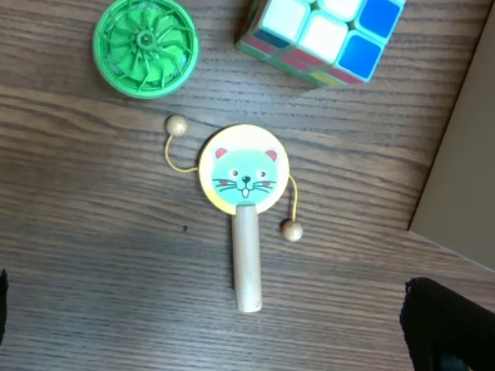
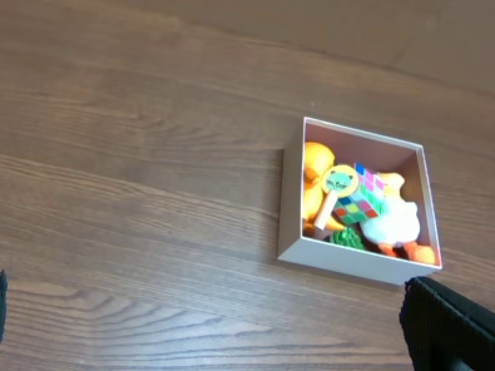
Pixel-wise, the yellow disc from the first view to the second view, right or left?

right

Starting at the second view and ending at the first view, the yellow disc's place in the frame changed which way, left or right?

left

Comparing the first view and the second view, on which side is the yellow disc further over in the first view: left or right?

left

